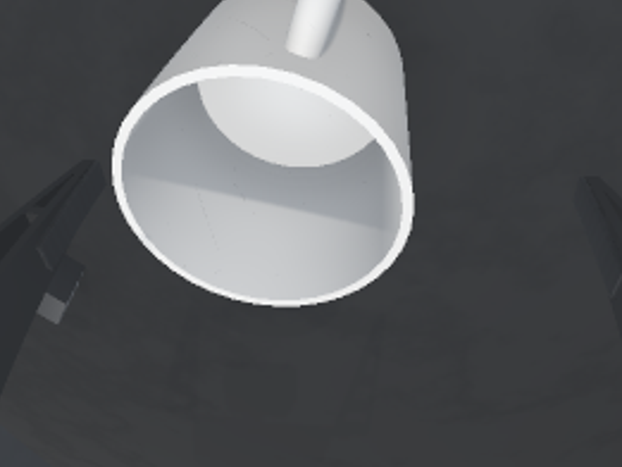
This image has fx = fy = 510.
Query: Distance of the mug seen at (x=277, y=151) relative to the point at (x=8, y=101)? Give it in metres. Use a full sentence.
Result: A straight line from the point at (x=8, y=101) to the mug seen at (x=277, y=151) would be 0.142 metres long.
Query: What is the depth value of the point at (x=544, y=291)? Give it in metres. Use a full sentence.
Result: The point at (x=544, y=291) is at a depth of 0.270 metres.
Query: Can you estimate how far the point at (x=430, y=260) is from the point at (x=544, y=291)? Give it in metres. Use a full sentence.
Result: The actual distance between the point at (x=544, y=291) and the point at (x=430, y=260) is close to 0.075 metres.
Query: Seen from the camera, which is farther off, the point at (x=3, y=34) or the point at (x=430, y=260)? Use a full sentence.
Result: Seen from the camera, of the point at (x=3, y=34) and the point at (x=430, y=260) the further one is the point at (x=430, y=260).
